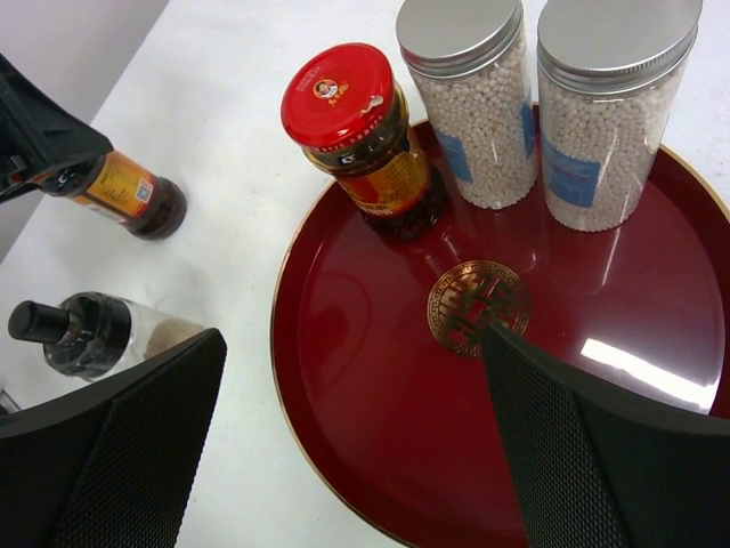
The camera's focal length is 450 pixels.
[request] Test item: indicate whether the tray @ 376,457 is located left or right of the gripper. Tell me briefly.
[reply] Right, judging by the image.
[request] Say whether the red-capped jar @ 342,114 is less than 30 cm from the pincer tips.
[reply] Yes.
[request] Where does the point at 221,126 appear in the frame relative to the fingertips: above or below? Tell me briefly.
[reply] The point at 221,126 appears above the fingertips in the frame.
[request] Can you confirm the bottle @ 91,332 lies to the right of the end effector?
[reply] No.
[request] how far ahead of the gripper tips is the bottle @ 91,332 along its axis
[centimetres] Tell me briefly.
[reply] Approx. 8.2 cm.
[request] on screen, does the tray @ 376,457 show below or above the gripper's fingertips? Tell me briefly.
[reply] In the photo, the tray @ 376,457 is below the gripper's fingertips.
